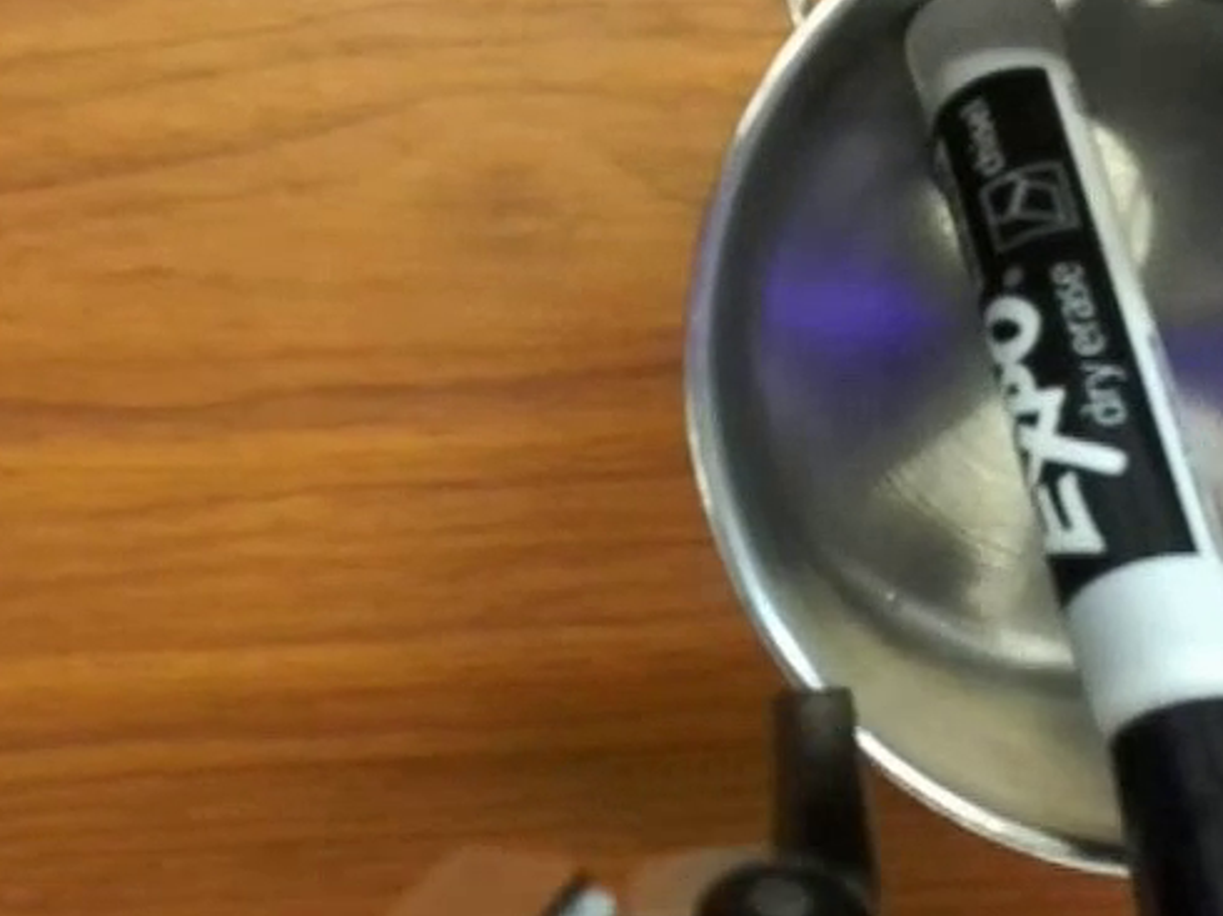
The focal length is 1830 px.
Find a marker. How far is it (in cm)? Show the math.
Location: (1161, 627)
Edges: (1038, 529), (1195, 486)
Size in the image = sqrt((1195 - 1038)^2 + (529 - 486)^2) = 163 px
Physical size: about 1.6 cm
Depth = focal length * physical size / size in the image = 1830 * 1.6 / 163 = 18.0 cm
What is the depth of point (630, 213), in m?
0.232
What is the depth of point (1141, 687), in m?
0.172
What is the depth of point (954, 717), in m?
0.197
